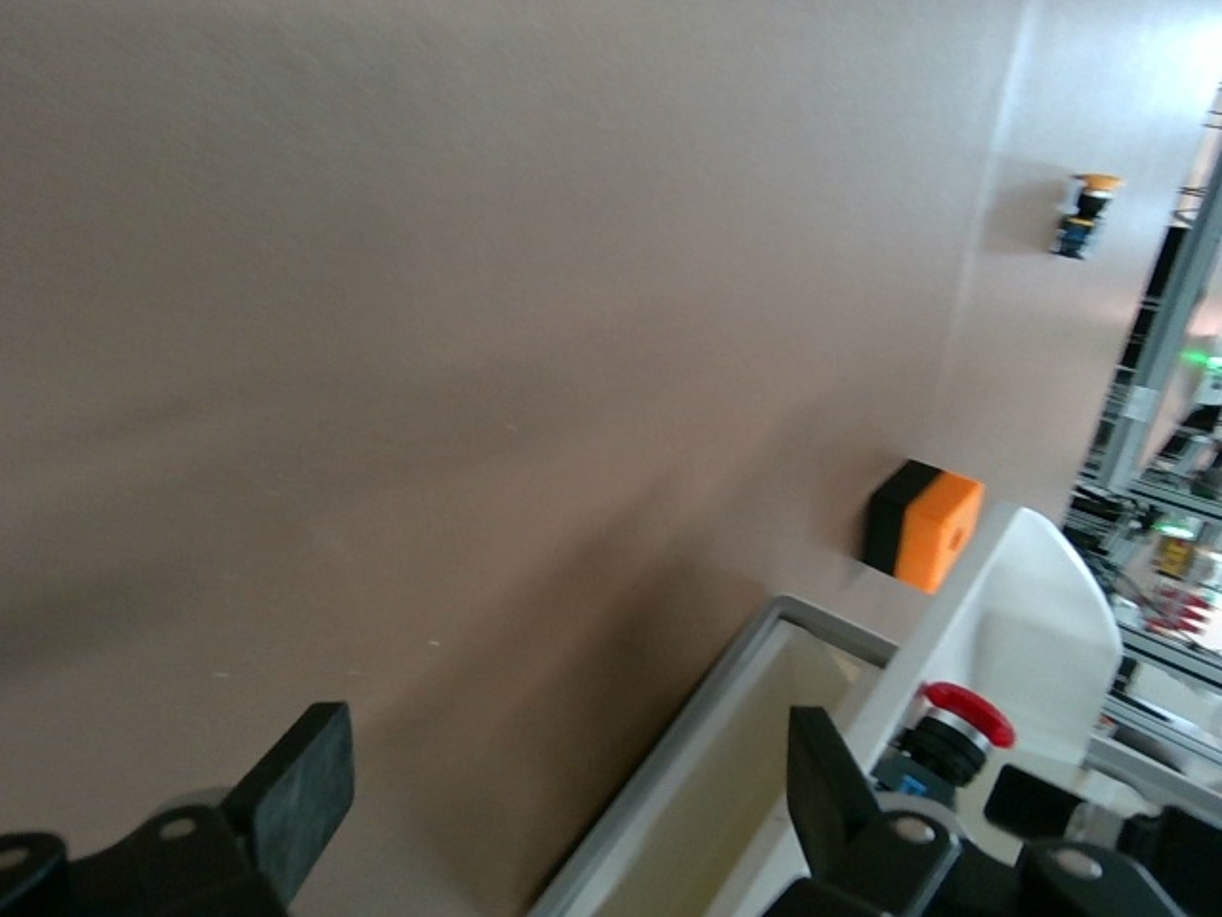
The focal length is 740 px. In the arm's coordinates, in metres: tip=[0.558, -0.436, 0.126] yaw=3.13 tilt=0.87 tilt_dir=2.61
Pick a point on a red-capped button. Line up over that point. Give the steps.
Red-capped button: at (948, 696)
Going straight down, the gripper lands at: (302, 530)
Offset right in the picture ~ 0.186 m
Offset up in the picture ~ -0.103 m
Picture right, in the arm's axes = (cos(yaw), sin(yaw)) = (cos(3.13), sin(3.13)) = (-1.000, 0.012)
Picture up, in the arm's axes = (-sin(yaw), cos(yaw)) = (-0.012, -1.000)
Move = offset right * picture right + offset up * picture up = 0.186 * (-1.000, 0.012) + (-0.103) * (-0.012, -1.000) = (-0.185, 0.105) m
Goal = tip + move = (0.558, -0.436) + (-0.185, 0.105) = (0.373, -0.331) m
Distance to move = sqrt((-0.185)**2 + 0.105**2) = 0.213 m
Lined up before the move (within 0.02 m)? 0.213 >= 0.02, so no
